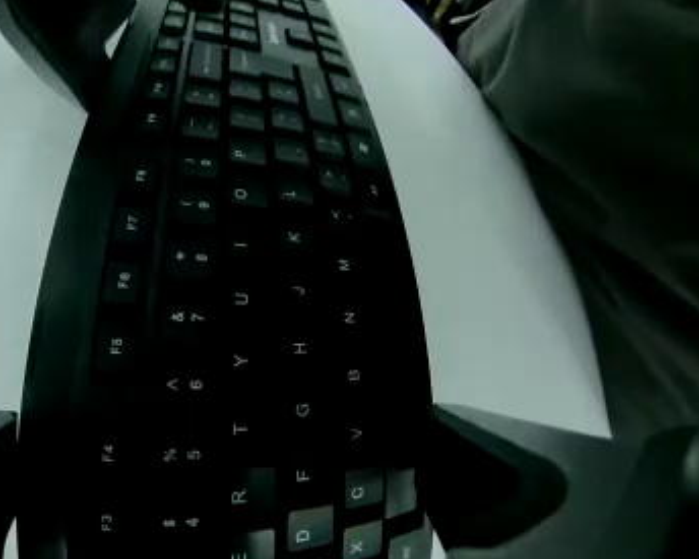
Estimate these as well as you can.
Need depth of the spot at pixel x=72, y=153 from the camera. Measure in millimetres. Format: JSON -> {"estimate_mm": 114}
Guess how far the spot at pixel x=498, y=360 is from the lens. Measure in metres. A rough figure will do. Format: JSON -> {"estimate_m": 0.17}
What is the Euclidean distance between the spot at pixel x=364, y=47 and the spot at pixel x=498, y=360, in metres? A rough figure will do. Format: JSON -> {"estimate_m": 0.25}
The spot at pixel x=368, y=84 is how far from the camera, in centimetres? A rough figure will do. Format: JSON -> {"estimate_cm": 21}
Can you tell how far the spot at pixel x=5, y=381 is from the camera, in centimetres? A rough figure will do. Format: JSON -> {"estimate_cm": 7}
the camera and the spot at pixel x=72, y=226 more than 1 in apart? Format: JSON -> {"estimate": true}
